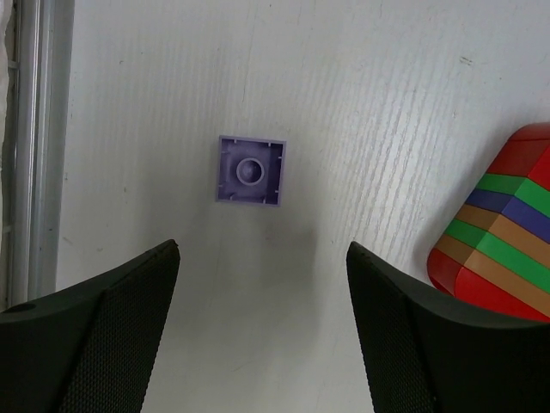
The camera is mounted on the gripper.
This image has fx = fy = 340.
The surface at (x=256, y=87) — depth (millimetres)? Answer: The depth is 175 millimetres.
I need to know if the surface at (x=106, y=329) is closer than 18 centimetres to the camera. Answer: Yes
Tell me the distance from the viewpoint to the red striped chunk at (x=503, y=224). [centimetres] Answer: 15.2 centimetres.
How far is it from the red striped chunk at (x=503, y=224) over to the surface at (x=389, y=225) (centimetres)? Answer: Roughly 5.3 centimetres.
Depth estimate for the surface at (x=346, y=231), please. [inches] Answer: Approximately 7.3 inches.
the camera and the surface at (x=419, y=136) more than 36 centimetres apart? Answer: No
